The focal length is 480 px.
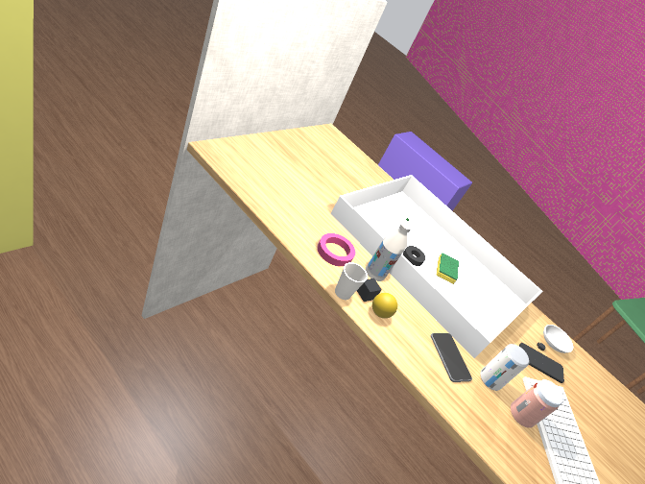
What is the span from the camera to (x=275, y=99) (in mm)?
1606

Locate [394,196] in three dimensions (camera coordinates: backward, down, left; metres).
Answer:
(-1.707, -0.165, -0.258)

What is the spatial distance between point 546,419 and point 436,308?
38.8cm

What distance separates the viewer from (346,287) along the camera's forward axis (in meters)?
1.205

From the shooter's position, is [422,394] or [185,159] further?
[185,159]

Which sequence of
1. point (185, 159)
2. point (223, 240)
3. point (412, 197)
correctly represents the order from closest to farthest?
point (185, 159) < point (412, 197) < point (223, 240)

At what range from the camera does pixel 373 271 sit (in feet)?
4.352

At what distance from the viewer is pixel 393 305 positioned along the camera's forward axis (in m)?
1.204

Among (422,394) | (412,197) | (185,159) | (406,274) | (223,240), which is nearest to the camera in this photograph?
(422,394)

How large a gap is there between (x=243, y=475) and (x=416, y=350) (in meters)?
0.919

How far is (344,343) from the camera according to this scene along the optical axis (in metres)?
2.327

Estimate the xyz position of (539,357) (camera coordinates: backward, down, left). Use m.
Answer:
(-1.357, 0.338, -0.635)

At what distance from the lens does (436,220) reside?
1688 mm

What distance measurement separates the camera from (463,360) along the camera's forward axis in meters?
1.231

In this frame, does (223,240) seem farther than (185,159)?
Yes

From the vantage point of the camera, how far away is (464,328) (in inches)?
49.70

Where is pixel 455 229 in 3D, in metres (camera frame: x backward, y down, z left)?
(-1.645, -0.042, -0.466)

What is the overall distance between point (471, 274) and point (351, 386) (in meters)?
0.904

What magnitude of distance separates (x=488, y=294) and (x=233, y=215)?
102.2cm

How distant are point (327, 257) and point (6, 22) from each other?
1.158 m

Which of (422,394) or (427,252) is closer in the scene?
(422,394)

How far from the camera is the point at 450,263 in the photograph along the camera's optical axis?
1494 mm

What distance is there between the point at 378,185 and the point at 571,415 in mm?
871
